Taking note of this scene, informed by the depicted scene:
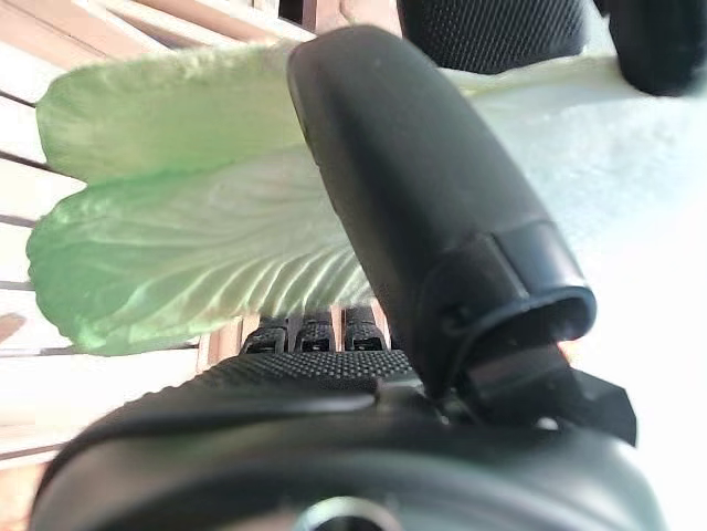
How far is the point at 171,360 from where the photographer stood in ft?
1.551

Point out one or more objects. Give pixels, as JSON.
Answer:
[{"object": "green leaves", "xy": [166, 243]}]

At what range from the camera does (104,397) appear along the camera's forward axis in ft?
1.331

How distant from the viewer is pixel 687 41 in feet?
0.267

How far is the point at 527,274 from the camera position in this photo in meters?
0.051

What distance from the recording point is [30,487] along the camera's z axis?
0.285 m

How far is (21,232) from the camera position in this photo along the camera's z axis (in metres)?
0.365

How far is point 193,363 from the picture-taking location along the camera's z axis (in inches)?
19.60

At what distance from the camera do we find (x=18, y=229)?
14.28 inches
